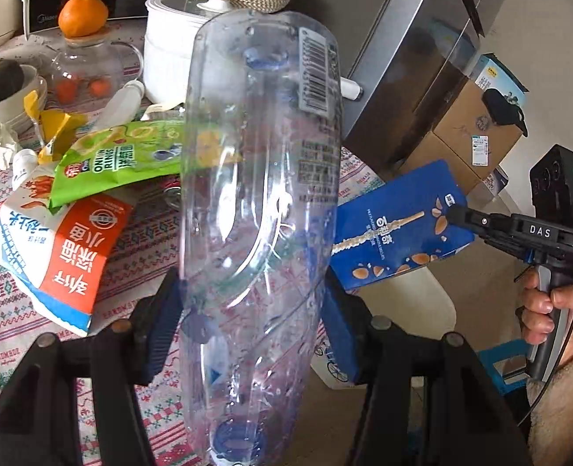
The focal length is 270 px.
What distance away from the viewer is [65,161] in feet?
0.586

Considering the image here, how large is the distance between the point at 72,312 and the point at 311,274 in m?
0.210

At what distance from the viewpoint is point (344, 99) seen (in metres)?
0.547

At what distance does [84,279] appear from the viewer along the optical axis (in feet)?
0.566

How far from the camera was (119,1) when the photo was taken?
0.907 ft

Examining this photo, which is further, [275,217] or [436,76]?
[436,76]

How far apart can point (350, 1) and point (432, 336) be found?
0.725 m

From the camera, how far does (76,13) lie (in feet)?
0.607

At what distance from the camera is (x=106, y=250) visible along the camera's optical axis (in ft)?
0.606

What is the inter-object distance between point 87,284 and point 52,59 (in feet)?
1.260

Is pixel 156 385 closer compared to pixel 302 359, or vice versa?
pixel 302 359

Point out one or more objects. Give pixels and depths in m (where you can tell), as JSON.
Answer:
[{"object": "steel fridge", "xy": [428, 42], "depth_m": 0.455}, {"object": "mandarin", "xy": [82, 16], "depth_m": 0.194}, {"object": "clear bottle", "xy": [261, 200]}]

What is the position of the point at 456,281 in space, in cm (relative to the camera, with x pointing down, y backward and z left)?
(21.5, -95.2, -71.2)

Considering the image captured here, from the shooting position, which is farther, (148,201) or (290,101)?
(148,201)

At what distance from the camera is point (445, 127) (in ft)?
2.986

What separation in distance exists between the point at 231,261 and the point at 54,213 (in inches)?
8.01

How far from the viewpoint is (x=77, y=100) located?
0.305m

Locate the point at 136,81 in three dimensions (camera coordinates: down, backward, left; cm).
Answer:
(-24.1, -33.6, 23.7)
